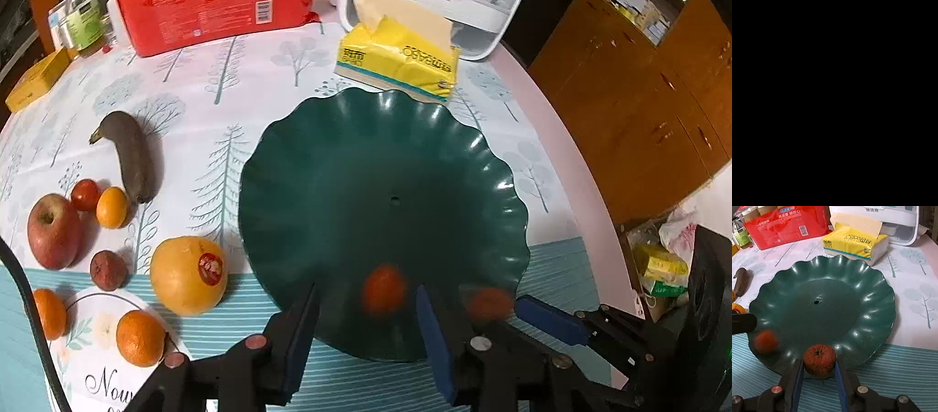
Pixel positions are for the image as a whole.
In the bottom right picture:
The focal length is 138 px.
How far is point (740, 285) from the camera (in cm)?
29.6
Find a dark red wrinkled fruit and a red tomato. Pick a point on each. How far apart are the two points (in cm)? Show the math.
Dark red wrinkled fruit: pixel (819, 360), depth ≈ 10.9 cm
Red tomato: pixel (765, 341), depth ≈ 16.6 cm
Difference in the image plane ≈ 6.9 cm
Depth difference = 16.6 − 10.9 = 5.7 cm
Distance = √(difference in the image plane² + depth difference²) = √(6.9² + 5.7²) = 8.9 cm
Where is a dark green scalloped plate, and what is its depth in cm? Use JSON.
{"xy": [840, 290], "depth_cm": 22.5}
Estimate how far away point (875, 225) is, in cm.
23.7
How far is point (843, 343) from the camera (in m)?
0.17
